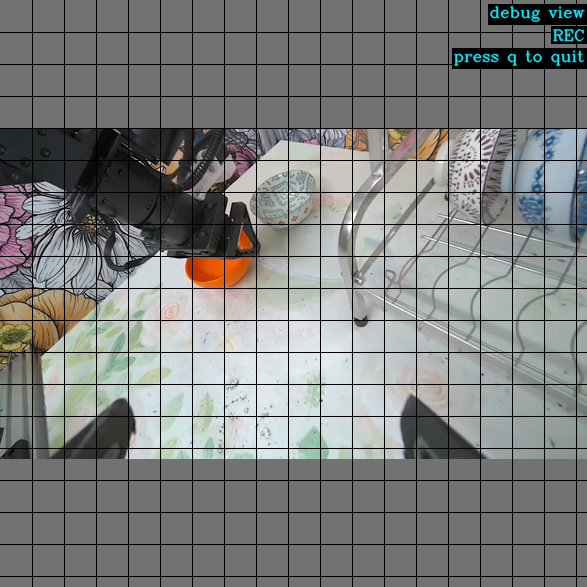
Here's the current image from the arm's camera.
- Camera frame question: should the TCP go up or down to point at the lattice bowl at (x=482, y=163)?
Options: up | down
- up
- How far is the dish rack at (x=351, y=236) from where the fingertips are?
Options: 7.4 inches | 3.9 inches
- 7.4 inches
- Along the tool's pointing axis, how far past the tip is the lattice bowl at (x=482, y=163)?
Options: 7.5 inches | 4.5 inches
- 7.5 inches
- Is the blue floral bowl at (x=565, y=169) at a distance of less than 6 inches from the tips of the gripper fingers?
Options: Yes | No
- No
